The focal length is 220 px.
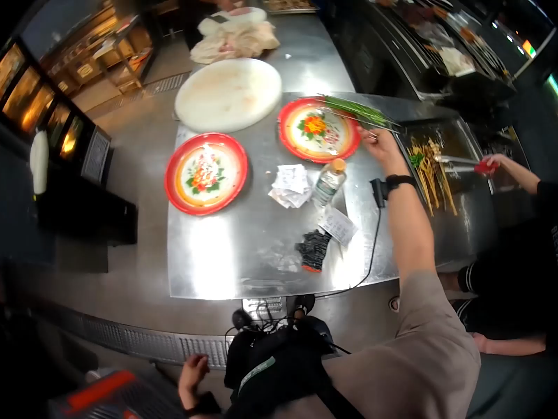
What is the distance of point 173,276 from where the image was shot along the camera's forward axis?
65.0 cm

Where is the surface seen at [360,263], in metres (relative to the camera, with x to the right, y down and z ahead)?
(0.268, 0.178, 0.652)

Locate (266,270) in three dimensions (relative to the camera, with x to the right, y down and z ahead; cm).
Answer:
(-3.8, 18.9, 64.9)

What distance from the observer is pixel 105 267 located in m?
1.434

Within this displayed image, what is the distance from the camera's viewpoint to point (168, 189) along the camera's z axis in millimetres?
705

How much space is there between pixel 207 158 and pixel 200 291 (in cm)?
46.1

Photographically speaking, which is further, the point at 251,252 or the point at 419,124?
the point at 419,124

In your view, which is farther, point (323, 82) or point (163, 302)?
point (163, 302)

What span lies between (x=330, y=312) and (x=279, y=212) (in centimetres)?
115.6

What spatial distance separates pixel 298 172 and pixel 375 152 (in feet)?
0.818

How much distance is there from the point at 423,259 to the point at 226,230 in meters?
0.567

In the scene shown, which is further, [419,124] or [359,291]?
[359,291]

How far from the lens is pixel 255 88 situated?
809 millimetres

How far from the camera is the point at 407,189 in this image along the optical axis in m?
0.396

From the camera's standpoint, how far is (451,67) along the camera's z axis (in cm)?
76.0

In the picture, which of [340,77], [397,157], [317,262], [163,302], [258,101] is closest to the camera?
[397,157]

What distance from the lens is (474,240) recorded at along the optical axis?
1652mm

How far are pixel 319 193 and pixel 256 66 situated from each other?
0.695 metres

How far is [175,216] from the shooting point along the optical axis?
70.4cm

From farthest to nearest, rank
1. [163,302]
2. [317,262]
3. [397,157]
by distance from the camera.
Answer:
[163,302]
[317,262]
[397,157]

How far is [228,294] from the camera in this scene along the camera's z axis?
0.631 metres

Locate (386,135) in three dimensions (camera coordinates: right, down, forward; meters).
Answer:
(0.258, -0.178, 0.451)

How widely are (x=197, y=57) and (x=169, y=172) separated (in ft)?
2.657
